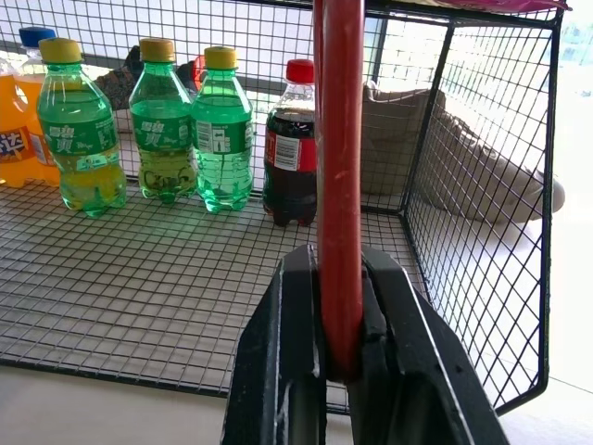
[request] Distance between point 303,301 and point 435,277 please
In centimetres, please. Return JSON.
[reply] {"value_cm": 28.8}
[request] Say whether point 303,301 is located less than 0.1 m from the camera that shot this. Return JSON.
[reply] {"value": true}
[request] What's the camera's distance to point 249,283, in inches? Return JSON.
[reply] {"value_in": 11.8}
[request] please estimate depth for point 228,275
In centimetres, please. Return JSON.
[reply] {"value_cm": 30.4}
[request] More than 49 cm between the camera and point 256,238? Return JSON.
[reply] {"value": false}
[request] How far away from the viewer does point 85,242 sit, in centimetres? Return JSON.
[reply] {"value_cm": 32.7}
